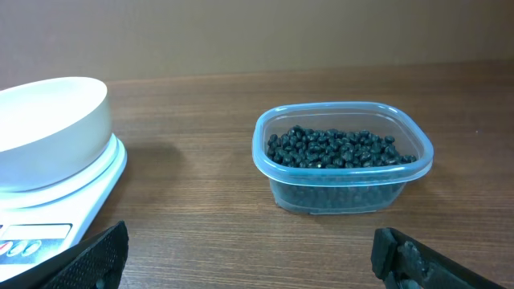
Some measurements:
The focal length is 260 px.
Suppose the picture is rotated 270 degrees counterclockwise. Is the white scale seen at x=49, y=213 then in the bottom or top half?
top

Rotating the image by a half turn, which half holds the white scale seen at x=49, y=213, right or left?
right

